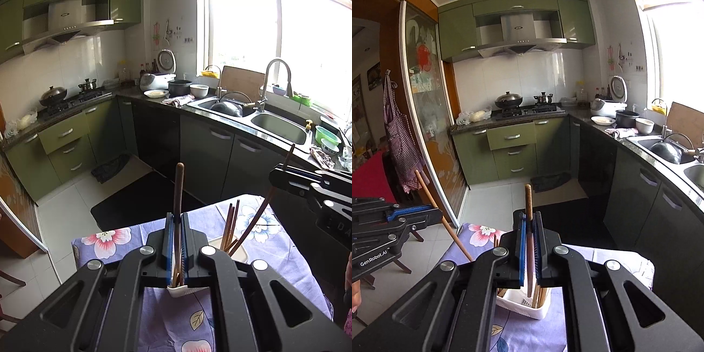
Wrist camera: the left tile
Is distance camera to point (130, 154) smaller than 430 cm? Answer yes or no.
yes
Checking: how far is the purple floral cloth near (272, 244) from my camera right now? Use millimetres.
about 404 mm
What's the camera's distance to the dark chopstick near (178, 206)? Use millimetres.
about 116 mm
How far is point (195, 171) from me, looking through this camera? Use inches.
about 49.2 in
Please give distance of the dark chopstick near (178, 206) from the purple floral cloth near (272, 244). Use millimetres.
about 442 mm
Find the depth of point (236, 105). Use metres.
about 1.070 m
